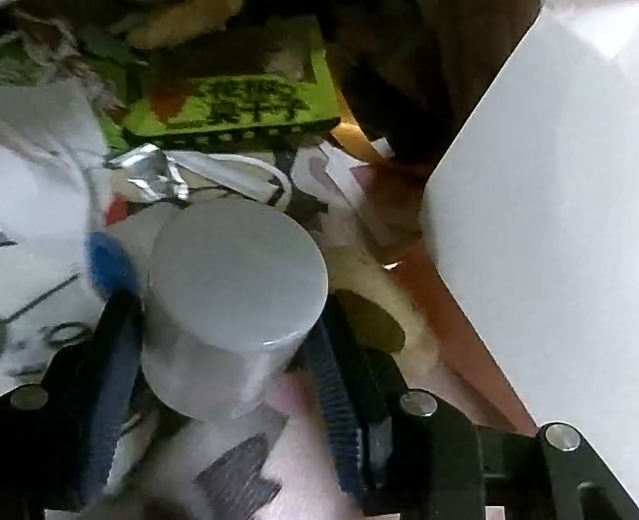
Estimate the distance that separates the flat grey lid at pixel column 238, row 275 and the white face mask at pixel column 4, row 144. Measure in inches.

roughly 5.1 inches

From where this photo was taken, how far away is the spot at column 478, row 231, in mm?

Somewhere near 126 millimeters.

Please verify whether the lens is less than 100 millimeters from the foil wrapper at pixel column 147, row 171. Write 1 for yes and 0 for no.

0

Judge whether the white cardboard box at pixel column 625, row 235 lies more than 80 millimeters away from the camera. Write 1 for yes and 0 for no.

1

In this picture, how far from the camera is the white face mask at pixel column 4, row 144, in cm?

It's 16.9 centimeters away.

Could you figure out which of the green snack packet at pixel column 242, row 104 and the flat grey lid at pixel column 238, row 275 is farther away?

Looks like the green snack packet.

